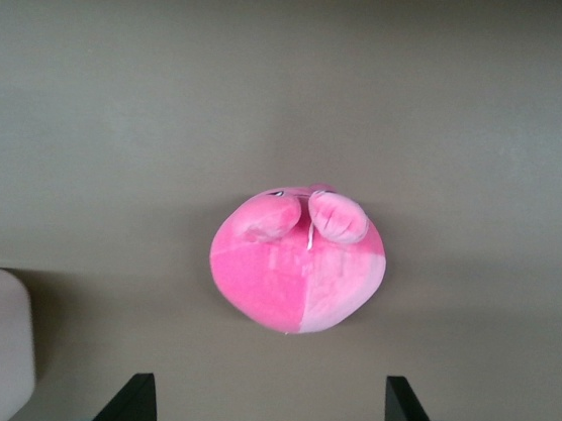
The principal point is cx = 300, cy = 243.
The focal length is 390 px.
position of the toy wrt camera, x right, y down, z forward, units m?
(-0.002, 0.019, 0.360)

